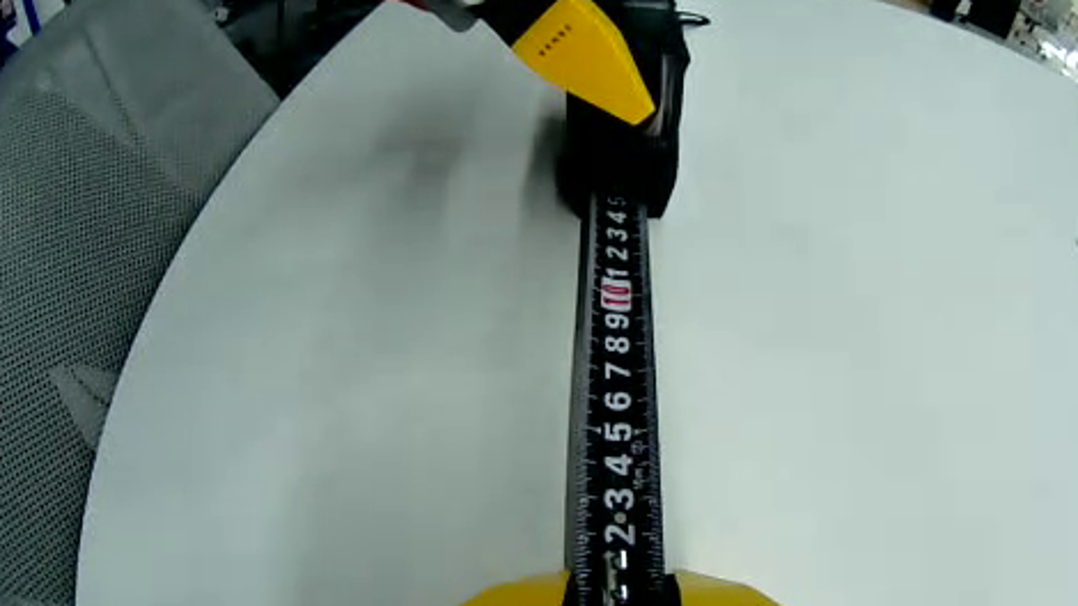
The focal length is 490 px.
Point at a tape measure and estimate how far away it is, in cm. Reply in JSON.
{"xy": [615, 506], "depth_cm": 12.0}
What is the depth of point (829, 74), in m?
0.290
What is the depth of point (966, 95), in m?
0.307
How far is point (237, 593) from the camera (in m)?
0.117
